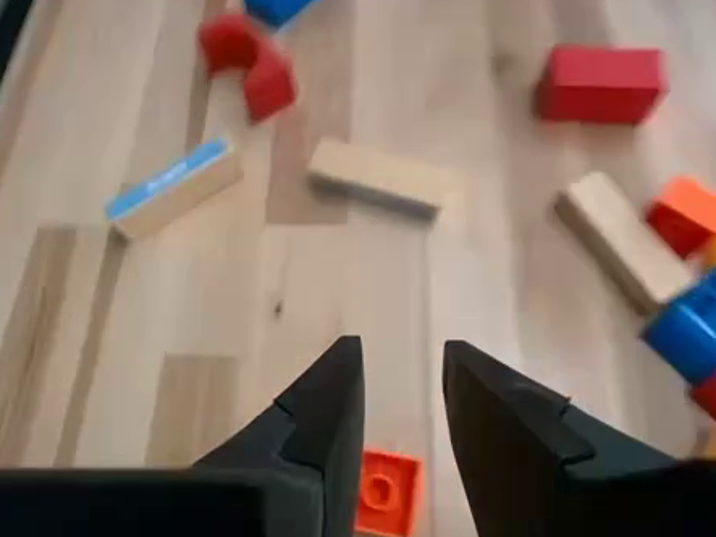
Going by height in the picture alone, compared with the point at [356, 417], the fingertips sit higher.
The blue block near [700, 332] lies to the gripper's right.
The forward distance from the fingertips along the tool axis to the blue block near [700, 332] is 11.6 cm.
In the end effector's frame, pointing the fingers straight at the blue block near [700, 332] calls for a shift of 14.6 cm to the right and 5.4 cm down.
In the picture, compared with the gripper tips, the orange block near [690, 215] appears higher.
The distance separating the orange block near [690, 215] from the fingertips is 20.7 cm.
